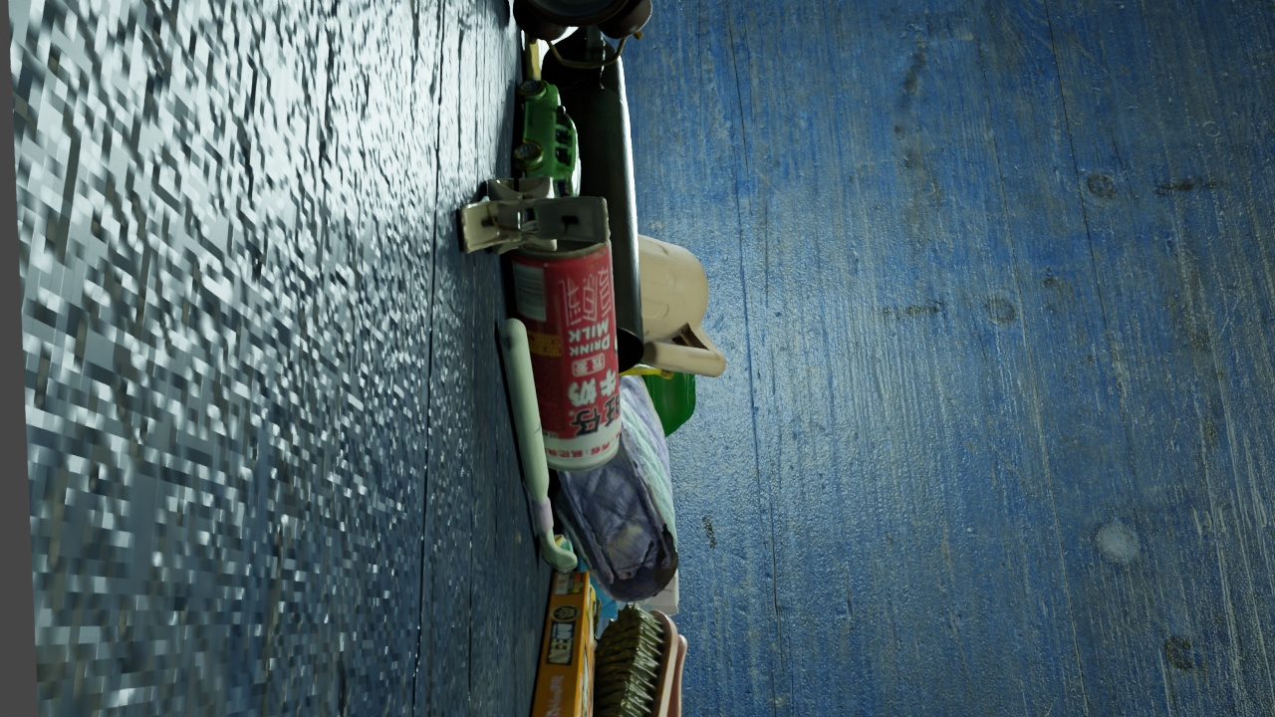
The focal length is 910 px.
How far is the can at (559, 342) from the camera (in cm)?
49.5
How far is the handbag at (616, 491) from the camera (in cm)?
69.7
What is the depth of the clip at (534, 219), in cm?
39.3
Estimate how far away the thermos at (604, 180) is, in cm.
59.7
